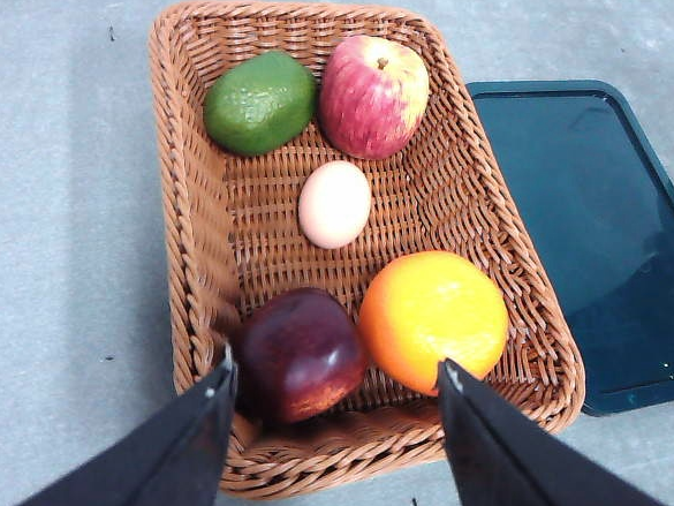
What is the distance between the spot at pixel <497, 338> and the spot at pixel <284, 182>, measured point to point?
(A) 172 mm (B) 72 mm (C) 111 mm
A
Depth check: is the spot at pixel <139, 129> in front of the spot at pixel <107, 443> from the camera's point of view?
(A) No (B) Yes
A
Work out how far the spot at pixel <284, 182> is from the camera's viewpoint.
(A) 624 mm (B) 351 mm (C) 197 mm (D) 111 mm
B
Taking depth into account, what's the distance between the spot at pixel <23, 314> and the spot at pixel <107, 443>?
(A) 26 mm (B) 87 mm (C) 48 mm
B
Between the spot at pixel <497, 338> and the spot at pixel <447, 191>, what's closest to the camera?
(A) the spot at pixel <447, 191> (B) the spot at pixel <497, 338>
B
